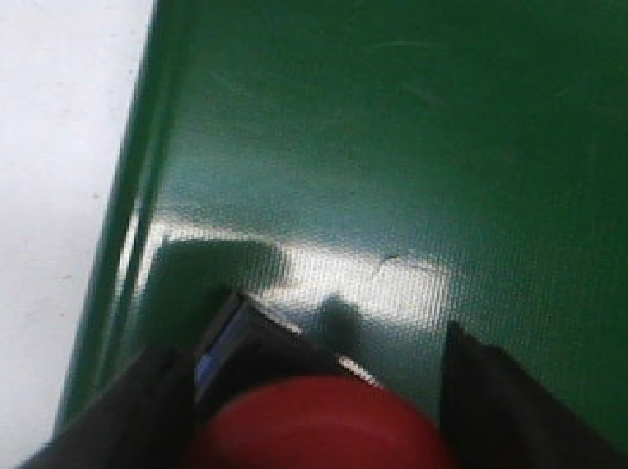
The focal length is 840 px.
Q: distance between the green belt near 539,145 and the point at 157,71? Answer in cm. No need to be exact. 9 centimetres
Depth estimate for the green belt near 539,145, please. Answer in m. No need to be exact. 0.19 metres
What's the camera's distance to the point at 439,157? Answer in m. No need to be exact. 0.18 metres
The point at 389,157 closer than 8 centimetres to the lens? no
